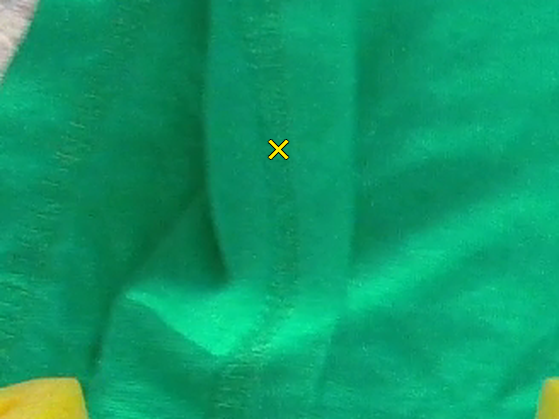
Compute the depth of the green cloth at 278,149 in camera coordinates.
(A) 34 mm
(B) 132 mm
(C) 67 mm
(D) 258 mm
(B)
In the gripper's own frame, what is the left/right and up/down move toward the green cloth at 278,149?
left by 6 mm; up by 18 mm
